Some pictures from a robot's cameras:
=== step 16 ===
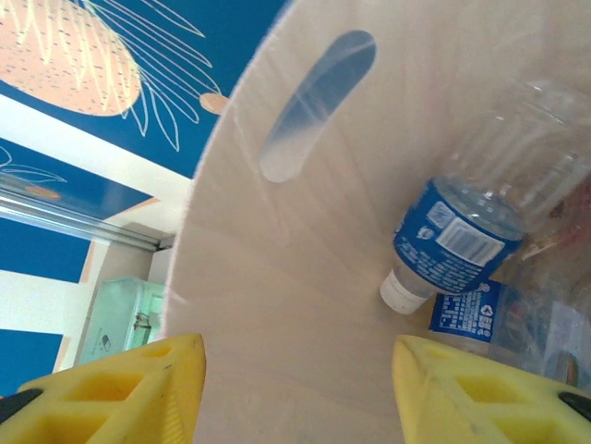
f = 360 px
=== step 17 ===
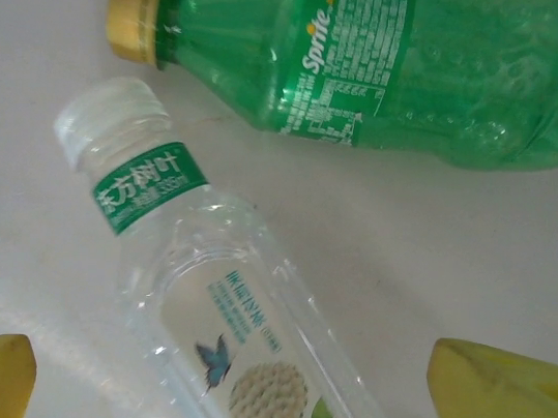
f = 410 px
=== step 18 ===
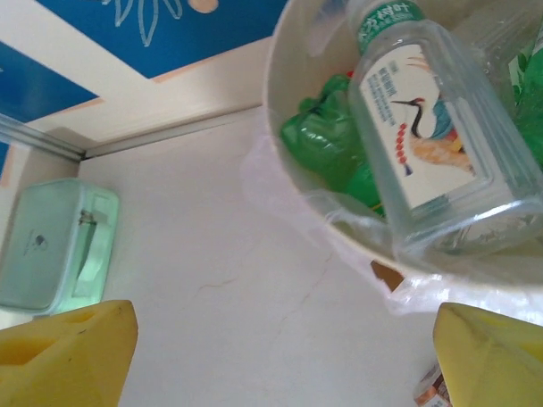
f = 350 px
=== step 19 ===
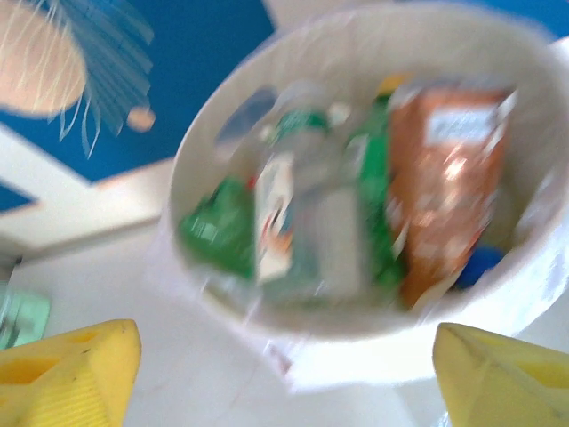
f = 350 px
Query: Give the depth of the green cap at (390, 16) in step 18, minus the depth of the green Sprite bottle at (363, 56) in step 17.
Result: 72 mm
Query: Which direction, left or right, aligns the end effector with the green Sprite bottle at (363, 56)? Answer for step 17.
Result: right
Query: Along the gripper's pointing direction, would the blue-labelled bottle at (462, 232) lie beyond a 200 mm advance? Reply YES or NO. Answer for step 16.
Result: NO
